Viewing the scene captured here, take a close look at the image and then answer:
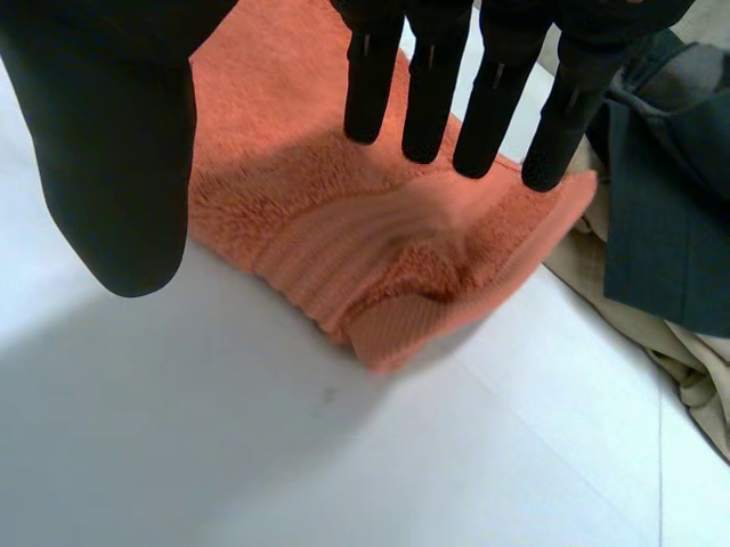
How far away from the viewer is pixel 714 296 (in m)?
0.200

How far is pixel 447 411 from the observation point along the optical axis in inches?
6.19

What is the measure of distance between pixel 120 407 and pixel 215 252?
0.181 ft

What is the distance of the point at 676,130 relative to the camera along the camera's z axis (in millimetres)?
185

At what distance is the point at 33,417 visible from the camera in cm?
9.8

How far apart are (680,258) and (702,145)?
50 millimetres

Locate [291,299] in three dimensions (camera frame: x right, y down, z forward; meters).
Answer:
(-0.023, 0.010, 0.147)

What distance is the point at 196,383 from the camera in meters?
0.120

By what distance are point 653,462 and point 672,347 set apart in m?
0.068

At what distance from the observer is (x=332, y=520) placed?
11.8cm

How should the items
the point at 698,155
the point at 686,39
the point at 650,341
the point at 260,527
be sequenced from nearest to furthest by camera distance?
the point at 260,527
the point at 698,155
the point at 650,341
the point at 686,39

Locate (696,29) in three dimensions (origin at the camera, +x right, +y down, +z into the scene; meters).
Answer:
(0.375, -0.270, 0.499)

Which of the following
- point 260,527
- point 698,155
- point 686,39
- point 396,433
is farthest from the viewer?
point 686,39

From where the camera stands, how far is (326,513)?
11.8 cm

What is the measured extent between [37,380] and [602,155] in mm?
255

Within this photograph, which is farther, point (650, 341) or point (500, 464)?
point (650, 341)

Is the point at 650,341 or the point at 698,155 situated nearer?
the point at 698,155

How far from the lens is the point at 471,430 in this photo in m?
0.158

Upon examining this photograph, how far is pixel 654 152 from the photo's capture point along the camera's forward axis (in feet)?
0.670

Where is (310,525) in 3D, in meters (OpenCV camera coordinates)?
(-0.013, 0.066, 0.114)

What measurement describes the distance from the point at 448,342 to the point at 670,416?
0.140 metres

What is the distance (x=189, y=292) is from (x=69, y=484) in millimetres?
56
